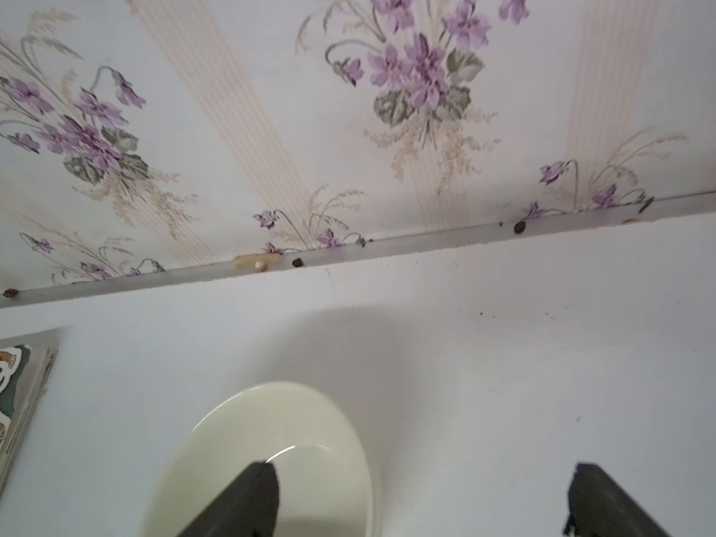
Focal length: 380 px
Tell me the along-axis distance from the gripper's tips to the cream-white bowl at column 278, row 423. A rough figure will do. 99mm.
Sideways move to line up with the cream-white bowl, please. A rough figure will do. Left 83mm.
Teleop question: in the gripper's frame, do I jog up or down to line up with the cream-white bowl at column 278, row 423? Down.
